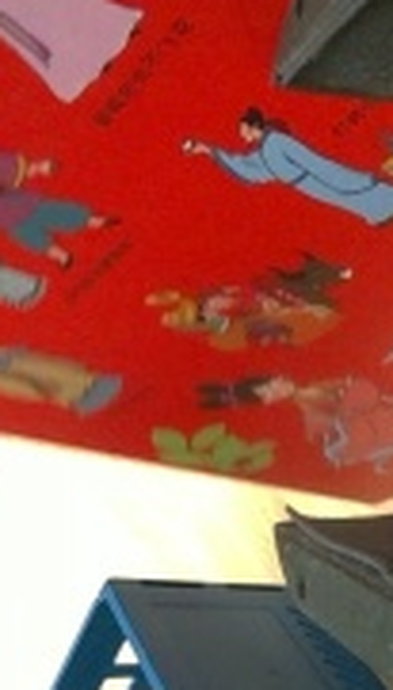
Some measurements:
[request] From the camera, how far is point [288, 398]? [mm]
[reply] 202
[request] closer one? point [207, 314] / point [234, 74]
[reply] point [234, 74]
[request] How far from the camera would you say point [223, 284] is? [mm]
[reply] 166
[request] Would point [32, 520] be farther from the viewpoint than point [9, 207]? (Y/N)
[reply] Y
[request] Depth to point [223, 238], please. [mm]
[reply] 154
